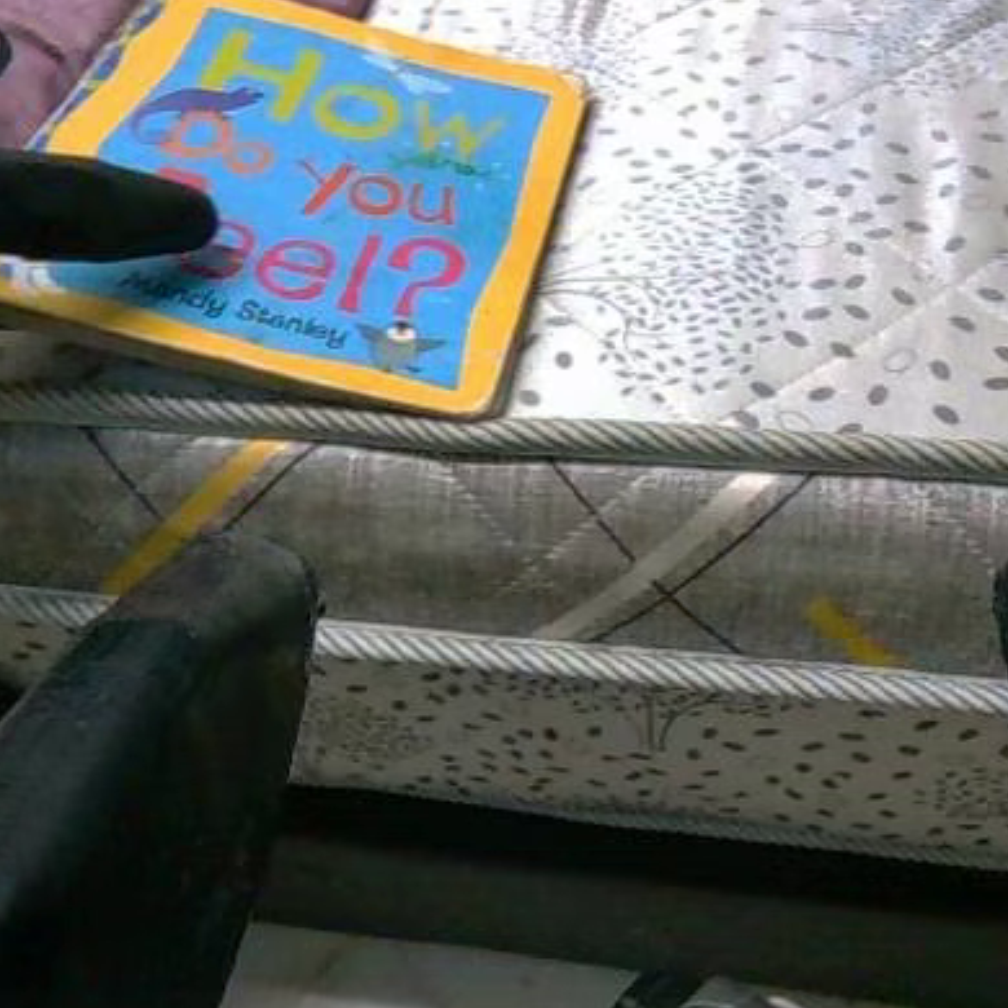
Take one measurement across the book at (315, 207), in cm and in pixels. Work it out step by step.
Real span ~ 17.2 cm
Endpoints: (40, 133), (534, 266)
Span in pixels = sqrt((534 - 40)**2 + (266 - 133)**2) = 512 px
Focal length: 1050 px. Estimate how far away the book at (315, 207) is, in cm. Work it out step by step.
Distance from the camera = focal length * real span / span in pixels = 1050 * 17.2 / 512 = 35.3 cm
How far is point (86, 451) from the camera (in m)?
0.33
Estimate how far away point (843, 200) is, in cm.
36.7
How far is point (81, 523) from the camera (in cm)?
34.1
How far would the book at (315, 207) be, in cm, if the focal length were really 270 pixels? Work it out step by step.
Distance from the camera = focal length * real span / span in pixels = 270 * 17.2 / 512 = 9.1 cm
